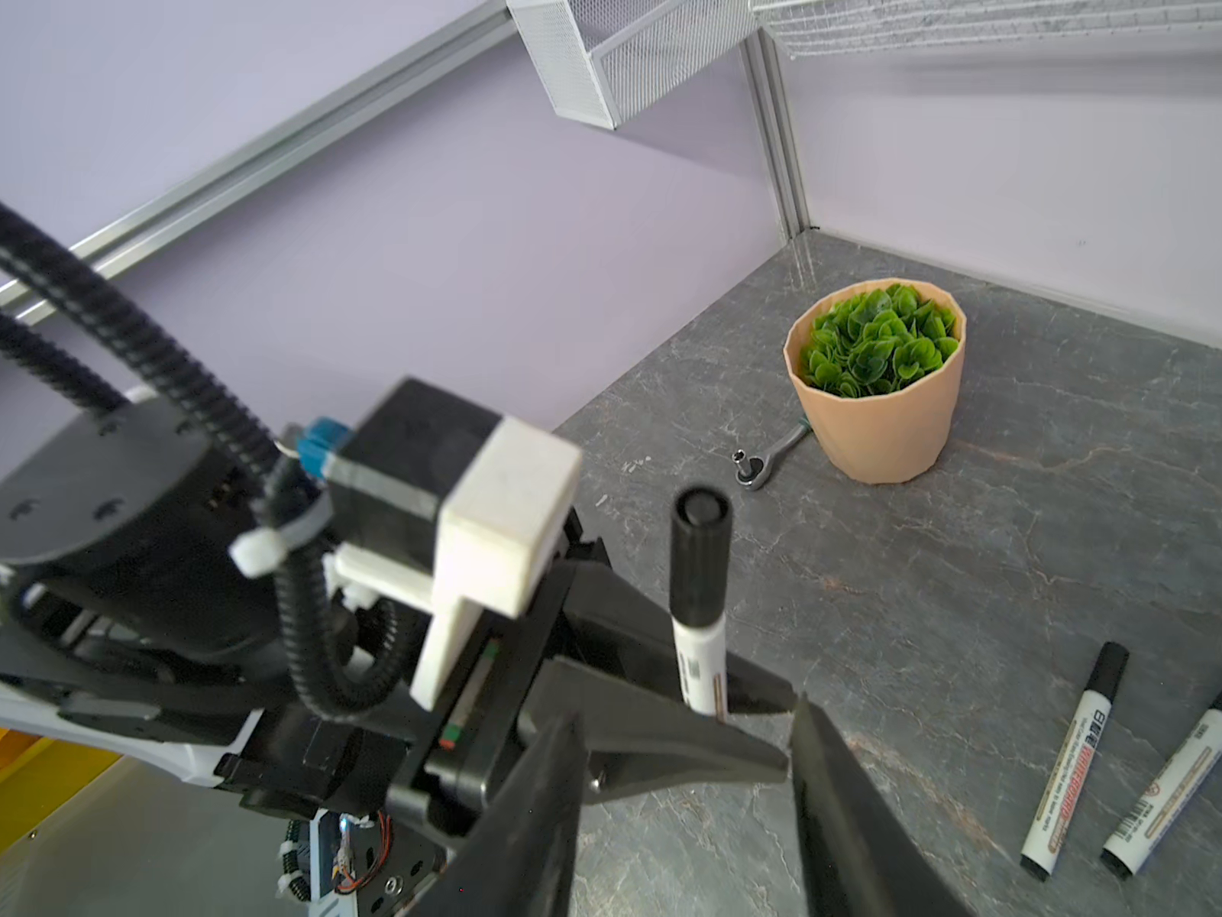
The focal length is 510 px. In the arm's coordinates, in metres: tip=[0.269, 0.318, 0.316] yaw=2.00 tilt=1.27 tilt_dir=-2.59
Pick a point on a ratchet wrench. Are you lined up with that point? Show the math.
Ratchet wrench: pixel (771, 456)
Where the gripper would land if lowered vertically: (871, 902)
Error right in the image ≈ -0.014 m
Error up in the image ≈ 0.325 m
Image right, in the arm's axes = (cos(yaw), sin(yaw)) = (cos(2.00), sin(2.00)) = (-0.416, 0.909)
Image up, in the arm's axes = (-sin(yaw), cos(yaw)) = (-0.909, -0.416)
Move = error right * image right + error up * image up = -0.014 * (-0.416, 0.909) + 0.325 * (-0.909, -0.416) = (-0.290, -0.148) m
Target = tip + move = (0.269, 0.318) + (-0.290, -0.148) = (-0.021, 0.170) m
Length of the move = sqrt((-0.290)^2 + (-0.148)^2) = 0.326 m
Lined up (within 0.02 m)? 0.326 >= 0.02, so no
